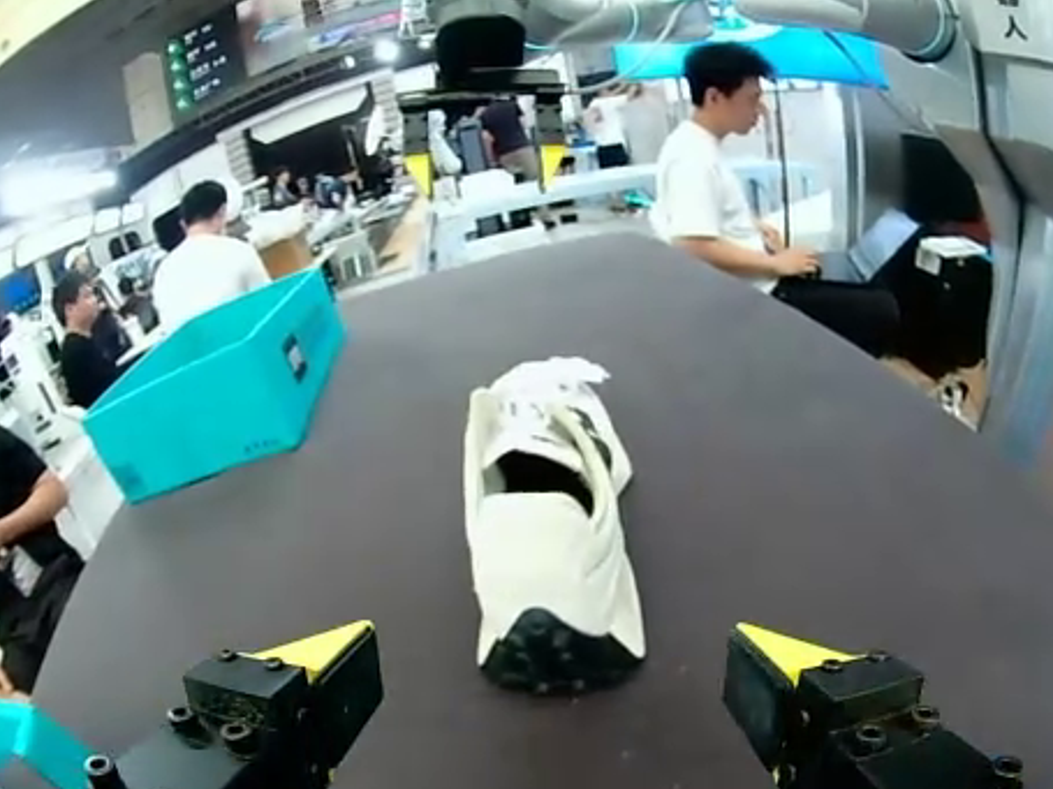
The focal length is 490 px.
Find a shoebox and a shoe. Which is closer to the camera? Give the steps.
Shoebox: at (223, 399), depth: about 44.3 cm
Shoe: at (547, 625), depth: about 20.6 cm
Comparison: 20.6 < 44.3
Closer: shoe
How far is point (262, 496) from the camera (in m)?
0.44
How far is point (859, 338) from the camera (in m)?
1.11
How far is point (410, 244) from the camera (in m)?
3.03
